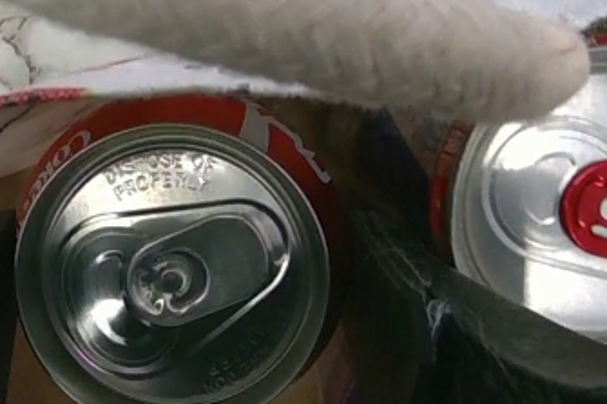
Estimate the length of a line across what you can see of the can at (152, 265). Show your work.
True size ≈ 5.4 cm
Opposite edges: (17, 265), (332, 265)
Apparent size = 332 − 17 = 315 px
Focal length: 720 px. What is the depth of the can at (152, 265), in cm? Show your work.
Distance = focal length × true size / apparent size = 720 × 5.4 / 315 = 12.3 cm
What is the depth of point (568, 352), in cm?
7.5
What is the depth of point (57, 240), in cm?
12.1
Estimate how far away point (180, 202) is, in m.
0.121
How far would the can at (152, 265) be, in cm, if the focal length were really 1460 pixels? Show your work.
Distance = focal length × true size / apparent size = 1460 × 5.4 / 315 = 25.0 cm
